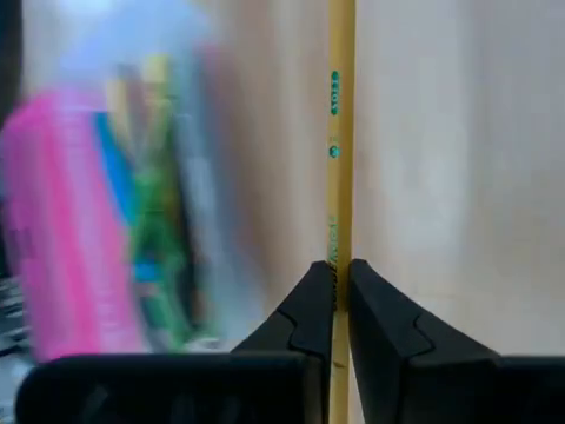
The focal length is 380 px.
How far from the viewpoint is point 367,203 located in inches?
6.65

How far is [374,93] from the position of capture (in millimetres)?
161

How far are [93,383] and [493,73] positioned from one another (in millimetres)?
148

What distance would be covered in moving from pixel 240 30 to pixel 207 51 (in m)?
0.03

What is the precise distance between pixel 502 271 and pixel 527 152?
1.74 inches

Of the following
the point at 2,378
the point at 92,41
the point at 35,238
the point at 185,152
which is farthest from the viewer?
the point at 2,378

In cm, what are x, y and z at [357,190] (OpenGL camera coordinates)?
(3.4, 1.0, -17.1)

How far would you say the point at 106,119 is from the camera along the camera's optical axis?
26.7 cm

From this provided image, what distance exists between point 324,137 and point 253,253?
7.6cm

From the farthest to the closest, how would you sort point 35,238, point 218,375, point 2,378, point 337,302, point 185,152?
point 2,378 → point 35,238 → point 185,152 → point 337,302 → point 218,375

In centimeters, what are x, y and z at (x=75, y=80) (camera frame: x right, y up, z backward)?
(-14.1, 9.0, -27.0)

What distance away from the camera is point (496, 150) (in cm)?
13.3

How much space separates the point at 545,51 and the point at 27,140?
0.39 meters

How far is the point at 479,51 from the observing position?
0.436 ft

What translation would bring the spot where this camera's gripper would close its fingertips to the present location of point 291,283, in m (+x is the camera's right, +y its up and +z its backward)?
(-0.012, -0.017, -0.094)

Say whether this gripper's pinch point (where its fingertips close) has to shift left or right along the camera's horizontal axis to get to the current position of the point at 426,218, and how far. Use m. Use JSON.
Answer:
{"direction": "right", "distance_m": 0.042}

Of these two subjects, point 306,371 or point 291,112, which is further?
point 291,112

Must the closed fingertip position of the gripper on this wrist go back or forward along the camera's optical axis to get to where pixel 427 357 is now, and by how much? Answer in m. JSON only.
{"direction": "back", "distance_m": 0.053}

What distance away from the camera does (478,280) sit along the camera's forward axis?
14.2 cm

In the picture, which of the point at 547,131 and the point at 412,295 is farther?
the point at 412,295

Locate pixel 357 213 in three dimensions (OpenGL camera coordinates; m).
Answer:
(0.034, -0.001, -0.173)

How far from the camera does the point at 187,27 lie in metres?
0.22

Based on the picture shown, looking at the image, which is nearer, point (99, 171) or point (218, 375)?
point (218, 375)

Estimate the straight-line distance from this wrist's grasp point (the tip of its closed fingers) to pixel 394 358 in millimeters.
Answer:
49

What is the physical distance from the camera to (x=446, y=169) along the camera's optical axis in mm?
145

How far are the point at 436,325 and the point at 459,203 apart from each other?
0.296 feet

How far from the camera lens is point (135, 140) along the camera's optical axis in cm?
25.4
